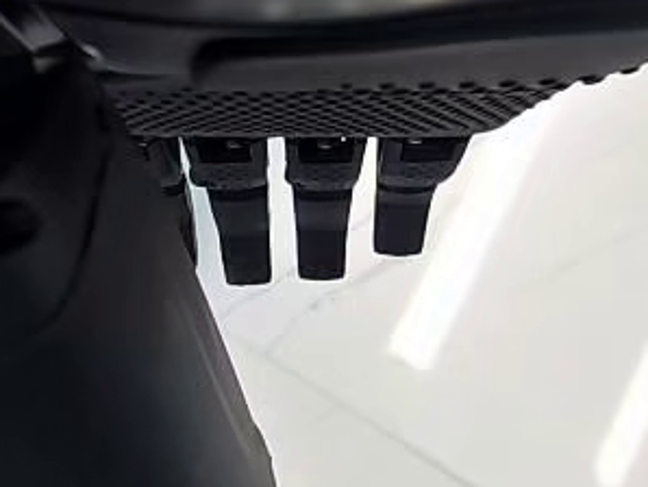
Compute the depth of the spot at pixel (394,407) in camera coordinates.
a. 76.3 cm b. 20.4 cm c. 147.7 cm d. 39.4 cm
a
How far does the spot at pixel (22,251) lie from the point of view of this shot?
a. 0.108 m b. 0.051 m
b
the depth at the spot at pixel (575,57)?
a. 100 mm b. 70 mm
b
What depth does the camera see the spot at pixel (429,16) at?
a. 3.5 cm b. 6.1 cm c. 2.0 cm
b
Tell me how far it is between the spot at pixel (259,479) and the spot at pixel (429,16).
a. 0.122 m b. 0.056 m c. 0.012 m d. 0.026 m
b
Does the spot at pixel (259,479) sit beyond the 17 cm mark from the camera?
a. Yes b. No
b
